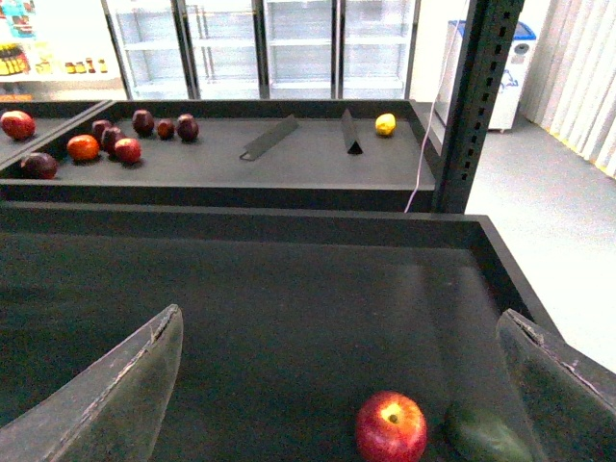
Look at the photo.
(1) Teleop check — nudging the hand 8 centimetres forward, would it still be short of the apple @ [390, 423]?
Solution: Yes
(2) If I wanted my jaws lined up with the apple @ [390, 423], how far would I slide sideways? Round it. Spell it out.
Solution: Eight centimetres right
(3) Gripper-frame vertical error to the apple @ [390, 423]? Round it. Spell it out.
Solution: Thirty-three centimetres down
